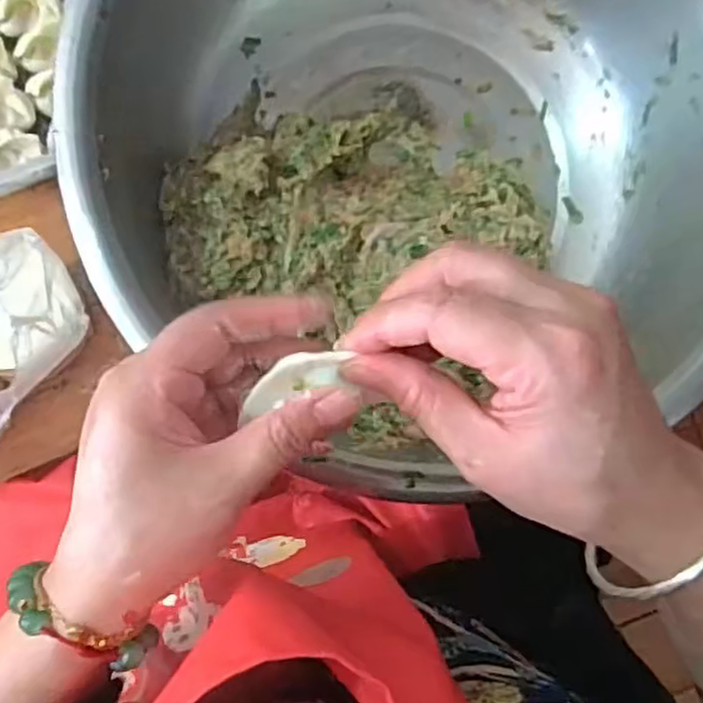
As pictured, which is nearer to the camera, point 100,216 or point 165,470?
point 165,470

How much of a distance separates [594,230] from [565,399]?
0.327 meters

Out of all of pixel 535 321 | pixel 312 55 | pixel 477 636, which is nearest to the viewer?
pixel 535 321

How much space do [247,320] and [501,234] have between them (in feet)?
0.849

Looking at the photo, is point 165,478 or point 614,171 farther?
point 614,171

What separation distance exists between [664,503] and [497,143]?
1.143 feet

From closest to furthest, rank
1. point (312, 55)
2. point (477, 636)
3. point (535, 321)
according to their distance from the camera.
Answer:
point (535, 321) < point (477, 636) < point (312, 55)

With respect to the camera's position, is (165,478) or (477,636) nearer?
(165,478)

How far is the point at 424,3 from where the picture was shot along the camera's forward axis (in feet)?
1.755

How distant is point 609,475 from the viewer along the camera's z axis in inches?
9.40

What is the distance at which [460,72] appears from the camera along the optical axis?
53.9 cm

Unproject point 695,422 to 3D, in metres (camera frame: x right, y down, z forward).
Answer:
(0.303, 0.070, 0.692)

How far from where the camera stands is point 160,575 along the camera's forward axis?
0.242m

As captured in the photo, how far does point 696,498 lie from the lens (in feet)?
0.862

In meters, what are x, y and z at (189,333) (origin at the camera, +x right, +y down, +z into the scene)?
(-0.057, -0.005, 0.252)

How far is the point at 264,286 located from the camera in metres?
0.426

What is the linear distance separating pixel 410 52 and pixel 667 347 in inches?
10.37

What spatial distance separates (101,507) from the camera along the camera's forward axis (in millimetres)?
238

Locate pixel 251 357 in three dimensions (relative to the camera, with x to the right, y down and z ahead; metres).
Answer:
(-0.040, 0.004, 0.282)

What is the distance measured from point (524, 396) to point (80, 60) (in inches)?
11.14

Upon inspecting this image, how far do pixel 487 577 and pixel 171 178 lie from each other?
0.331m

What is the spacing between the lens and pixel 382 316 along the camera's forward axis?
253mm

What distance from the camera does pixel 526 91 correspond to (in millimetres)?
545
